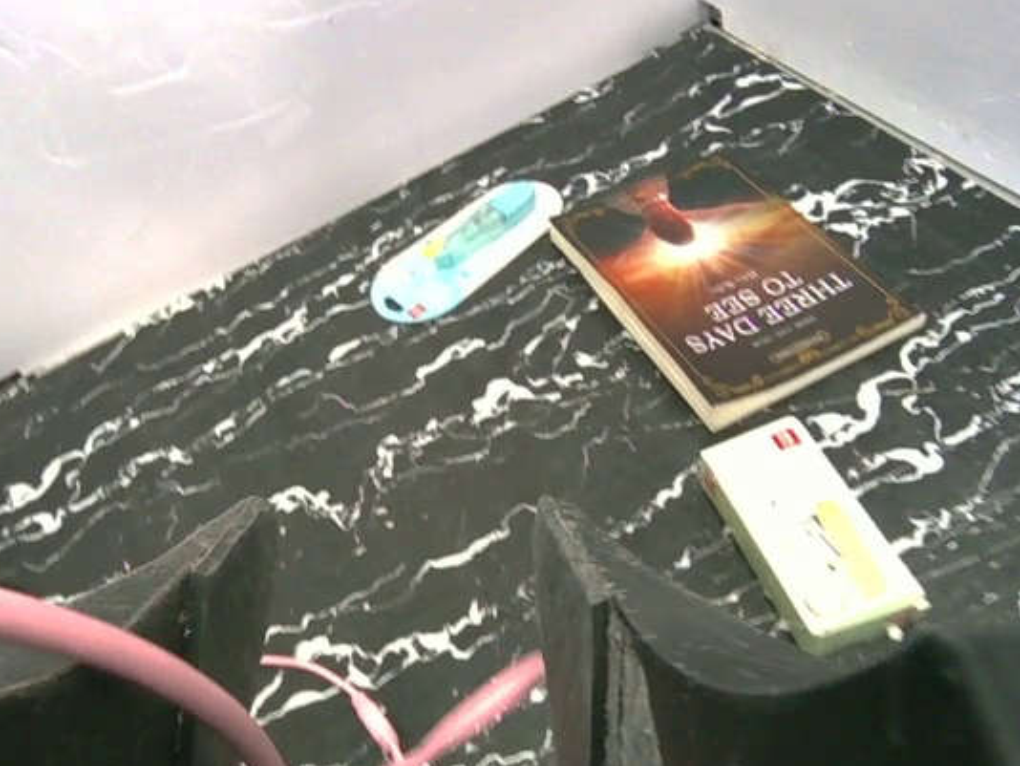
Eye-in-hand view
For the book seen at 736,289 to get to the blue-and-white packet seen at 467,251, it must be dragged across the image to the left.
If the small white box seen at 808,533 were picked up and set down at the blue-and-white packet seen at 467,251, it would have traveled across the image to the left.
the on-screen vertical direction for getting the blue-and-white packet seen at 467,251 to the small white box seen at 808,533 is down
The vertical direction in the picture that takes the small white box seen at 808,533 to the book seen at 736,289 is up.
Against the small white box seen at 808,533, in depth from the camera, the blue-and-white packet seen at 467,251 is farther.
